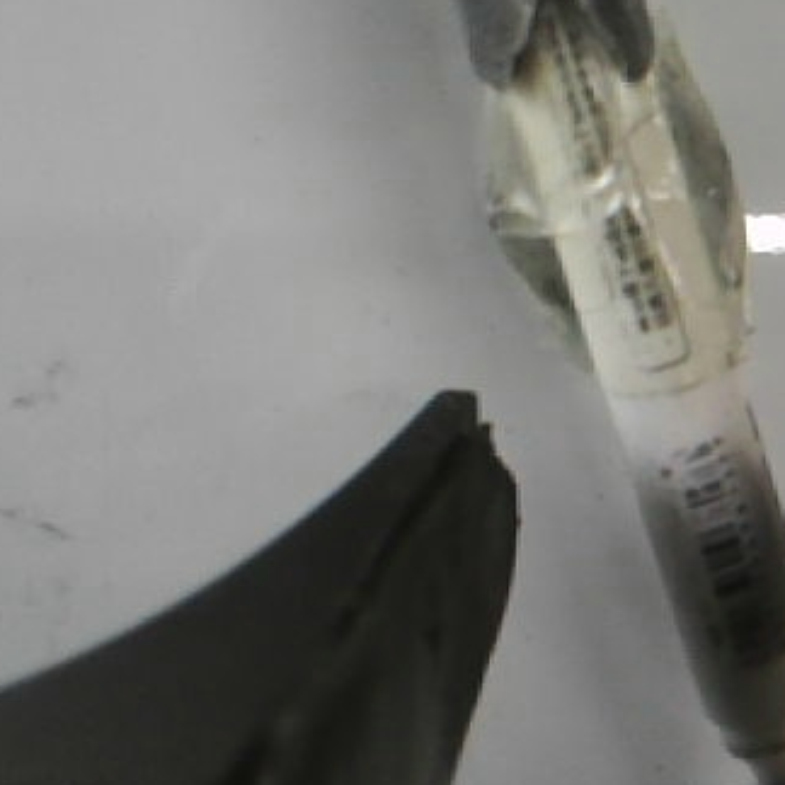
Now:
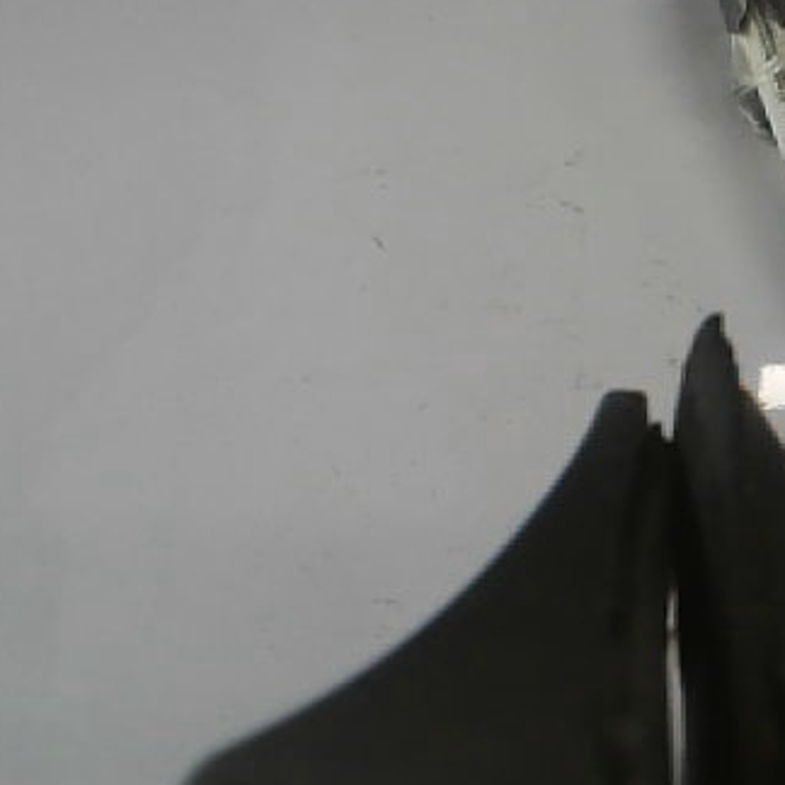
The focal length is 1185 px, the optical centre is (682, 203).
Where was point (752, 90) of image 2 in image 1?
[540, 241]
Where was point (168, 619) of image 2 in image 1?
out of view
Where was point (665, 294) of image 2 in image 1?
hidden
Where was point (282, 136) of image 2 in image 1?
out of view
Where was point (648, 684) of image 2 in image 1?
on the gripper
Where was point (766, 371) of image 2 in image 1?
out of view
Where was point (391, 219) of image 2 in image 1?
out of view
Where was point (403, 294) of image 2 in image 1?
out of view
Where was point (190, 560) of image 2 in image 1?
out of view
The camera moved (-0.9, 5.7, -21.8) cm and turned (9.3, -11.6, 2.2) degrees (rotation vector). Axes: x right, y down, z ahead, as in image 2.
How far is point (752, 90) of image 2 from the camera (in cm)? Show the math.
In image 1: (540, 241)
Lens distortion: small
Corrected for the turn = (540, 241) rotated by (-9.3, 11.6, -2.2) degrees = (786, 437)
Parallax in y = 437 − 90 = 347 px
Pixels from centre = 437 − 203 = 234 px
Depth = (focal length × move down − pixels from centre × move ahead) ÷ parallax = (1185 × 5.7 − 234 × (-21.8)) ÷ 347 = (6754.5 − (-5101.2)) ÷ 347 = 11855.7 ÷ 347 = 34.2 cm
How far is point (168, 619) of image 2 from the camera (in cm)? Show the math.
In image 1: out of view, so can't triangulate
Depth by eye ≈ 32.6 cm
